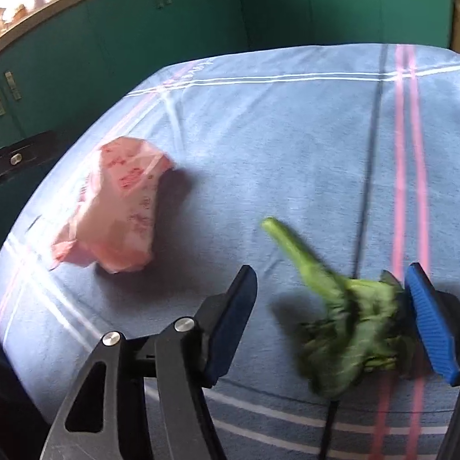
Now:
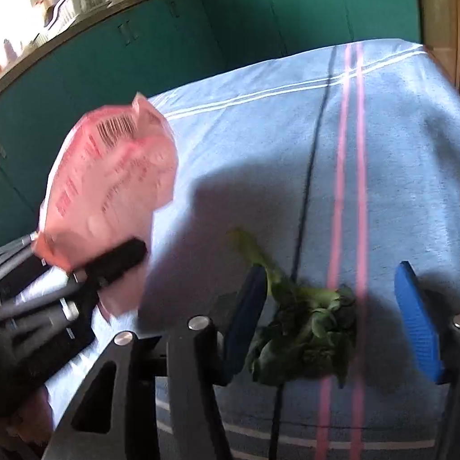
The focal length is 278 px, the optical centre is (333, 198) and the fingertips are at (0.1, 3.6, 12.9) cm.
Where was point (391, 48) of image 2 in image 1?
[444, 57]
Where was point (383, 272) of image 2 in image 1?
[444, 263]
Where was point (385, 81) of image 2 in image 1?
[438, 87]
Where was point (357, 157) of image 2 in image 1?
[416, 153]
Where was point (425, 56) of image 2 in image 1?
out of view
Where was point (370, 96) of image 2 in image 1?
[423, 99]
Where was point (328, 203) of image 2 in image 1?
[390, 191]
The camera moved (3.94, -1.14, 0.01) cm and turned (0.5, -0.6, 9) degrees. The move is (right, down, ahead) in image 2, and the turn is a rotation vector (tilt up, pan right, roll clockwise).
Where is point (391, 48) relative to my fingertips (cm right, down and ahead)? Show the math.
Same point in image 1: (444, 57)
Lens distortion: too large to triangulate
Depth by eye ≈ 27.1 cm
Right of the camera ≈ 6.4 cm
Down from the camera ≈ -16.6 cm
From the fingertips = (right, down, depth) − fingertips = (6.4, -16.6, 27.1) − (0.1, 3.6, 12.9) = (6.3, -20.2, 14.2) cm
Would closing now pinch that exact spot? no
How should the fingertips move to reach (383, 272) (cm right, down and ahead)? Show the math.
Same point in image 1: (444, 263)
Lens distortion: too large to triangulate
Depth by eye ≈ 13.3 cm
Right of the camera ≈ 2.5 cm
Down from the camera ≈ 3.7 cm
From the fingertips = (right, down, depth) − fingertips = (2.5, 3.7, 13.3) − (0.1, 3.6, 12.9) = (2.4, 0.1, 0.4) cm
Would closing now pinch that exact spot? maybe
